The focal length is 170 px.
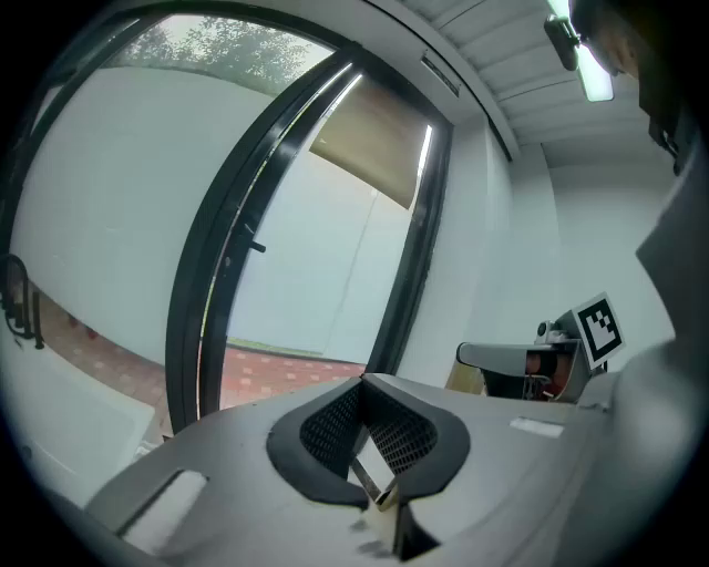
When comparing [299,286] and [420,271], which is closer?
[299,286]

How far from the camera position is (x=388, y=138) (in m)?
0.661

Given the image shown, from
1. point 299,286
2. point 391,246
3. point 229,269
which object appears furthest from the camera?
point 391,246

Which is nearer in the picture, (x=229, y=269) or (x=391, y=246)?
(x=229, y=269)

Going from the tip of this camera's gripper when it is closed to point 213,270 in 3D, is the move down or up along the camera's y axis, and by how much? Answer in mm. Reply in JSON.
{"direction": "up", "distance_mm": 94}

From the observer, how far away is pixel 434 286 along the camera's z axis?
2.478 feet

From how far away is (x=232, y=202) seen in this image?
38.1 centimetres

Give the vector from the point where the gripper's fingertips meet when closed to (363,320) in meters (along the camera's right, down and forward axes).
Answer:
(0.020, 0.105, 0.621)

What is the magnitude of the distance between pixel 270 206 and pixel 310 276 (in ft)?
0.920

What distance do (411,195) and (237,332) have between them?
37.72 inches

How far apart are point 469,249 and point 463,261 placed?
0.063m

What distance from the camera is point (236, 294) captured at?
471 millimetres

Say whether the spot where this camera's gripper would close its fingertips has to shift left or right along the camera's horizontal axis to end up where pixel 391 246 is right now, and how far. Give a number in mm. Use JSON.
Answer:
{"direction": "right", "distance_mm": 151}

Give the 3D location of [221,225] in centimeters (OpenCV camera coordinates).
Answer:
(-38.2, -16.7, 37.6)

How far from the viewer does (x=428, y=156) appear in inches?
31.64

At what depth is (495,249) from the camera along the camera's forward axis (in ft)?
2.023

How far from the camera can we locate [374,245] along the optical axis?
2.356 feet

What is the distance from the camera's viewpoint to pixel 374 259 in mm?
729

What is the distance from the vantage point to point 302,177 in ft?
1.725

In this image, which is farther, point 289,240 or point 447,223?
point 447,223

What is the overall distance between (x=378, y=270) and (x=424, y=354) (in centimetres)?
44.2

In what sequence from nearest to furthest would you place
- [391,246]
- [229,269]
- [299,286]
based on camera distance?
[229,269], [299,286], [391,246]

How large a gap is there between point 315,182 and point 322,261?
0.993ft

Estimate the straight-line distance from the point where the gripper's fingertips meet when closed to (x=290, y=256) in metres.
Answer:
0.529

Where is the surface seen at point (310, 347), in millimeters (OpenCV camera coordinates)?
(-189, 251, 635)

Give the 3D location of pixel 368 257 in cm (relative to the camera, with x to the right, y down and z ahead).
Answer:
(4.6, -11.9, 71.3)

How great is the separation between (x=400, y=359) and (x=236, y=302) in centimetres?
74.8
